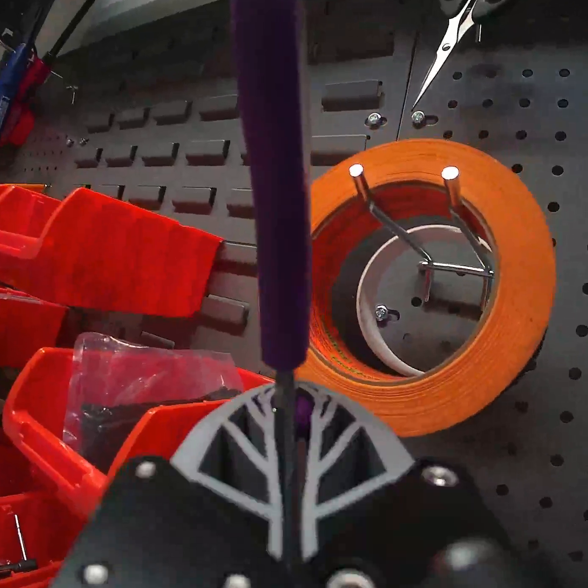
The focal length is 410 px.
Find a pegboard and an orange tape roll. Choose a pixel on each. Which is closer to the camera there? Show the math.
Pegboard: pixel (582, 91), depth ~ 25.0 cm
Orange tape roll: pixel (435, 400), depth ~ 13.9 cm
Comparison: 13.9 < 25.0
Closer to the camera: orange tape roll
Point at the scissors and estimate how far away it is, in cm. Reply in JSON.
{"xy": [469, 6], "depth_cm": 24.7}
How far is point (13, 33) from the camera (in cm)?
83.5
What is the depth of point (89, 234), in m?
0.25
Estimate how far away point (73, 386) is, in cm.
22.6
